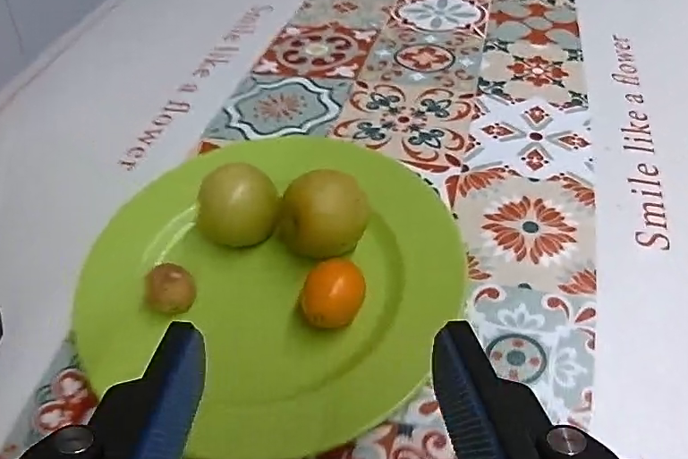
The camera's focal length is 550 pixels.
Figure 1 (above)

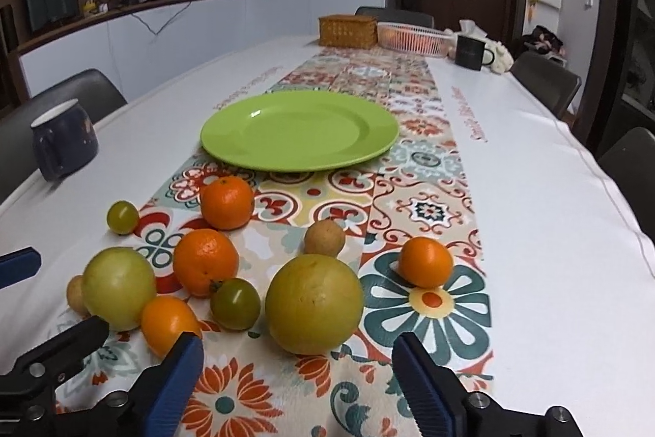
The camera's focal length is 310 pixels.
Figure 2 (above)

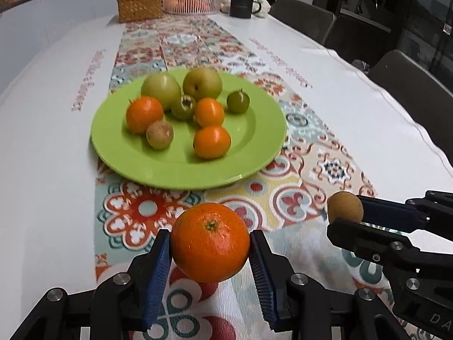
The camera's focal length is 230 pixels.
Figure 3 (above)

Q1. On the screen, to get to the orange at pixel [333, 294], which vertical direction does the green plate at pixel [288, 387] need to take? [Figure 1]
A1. up

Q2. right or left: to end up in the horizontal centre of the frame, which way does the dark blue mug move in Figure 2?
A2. right

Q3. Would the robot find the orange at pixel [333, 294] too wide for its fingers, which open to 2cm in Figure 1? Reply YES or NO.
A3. YES

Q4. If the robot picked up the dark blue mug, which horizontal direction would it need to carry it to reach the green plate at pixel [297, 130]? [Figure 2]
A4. right

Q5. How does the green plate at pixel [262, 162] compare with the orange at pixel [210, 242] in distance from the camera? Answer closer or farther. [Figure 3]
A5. farther

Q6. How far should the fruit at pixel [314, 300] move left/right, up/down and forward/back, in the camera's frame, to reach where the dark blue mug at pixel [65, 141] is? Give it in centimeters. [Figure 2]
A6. left: 29.8cm; up: 15.7cm; forward: 16.0cm

